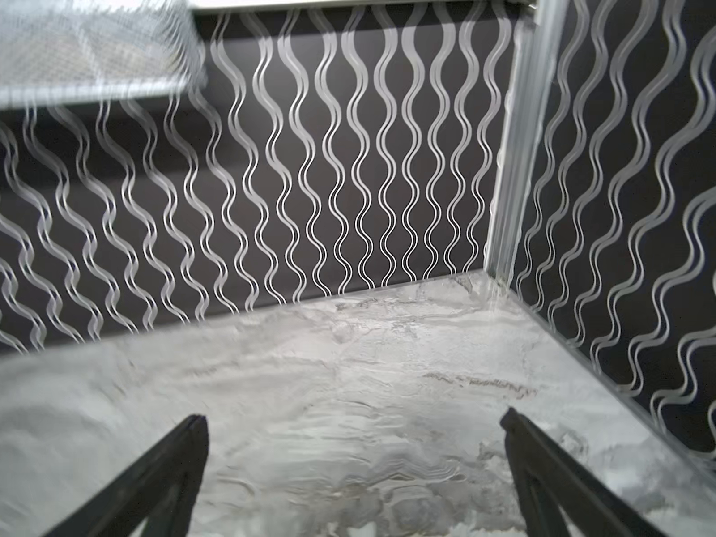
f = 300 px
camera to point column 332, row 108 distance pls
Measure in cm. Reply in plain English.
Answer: The scene depth at point column 332, row 108 is 38.9 centimeters.
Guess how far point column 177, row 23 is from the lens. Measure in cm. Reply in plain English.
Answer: The camera sees point column 177, row 23 at a depth of 23.8 centimeters.
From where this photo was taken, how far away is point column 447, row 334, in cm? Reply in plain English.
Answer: The z-distance from the camera to point column 447, row 334 is 42.6 centimeters.
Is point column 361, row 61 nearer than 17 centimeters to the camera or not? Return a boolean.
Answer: False
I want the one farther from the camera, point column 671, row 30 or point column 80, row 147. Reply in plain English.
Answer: Of point column 671, row 30 and point column 80, row 147, the one sitting further away is point column 80, row 147.
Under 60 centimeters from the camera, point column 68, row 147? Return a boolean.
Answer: True
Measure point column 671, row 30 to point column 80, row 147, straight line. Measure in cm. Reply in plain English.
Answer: The distance of point column 671, row 30 from point column 80, row 147 is about 63.3 centimeters.
